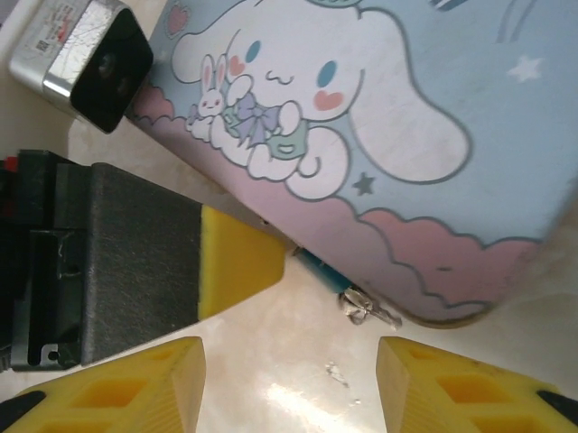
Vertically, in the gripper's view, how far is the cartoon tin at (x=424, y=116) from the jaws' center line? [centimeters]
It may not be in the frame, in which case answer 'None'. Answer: Up by 5.8 centimeters
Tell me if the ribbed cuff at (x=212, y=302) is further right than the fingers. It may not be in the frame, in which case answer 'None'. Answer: None
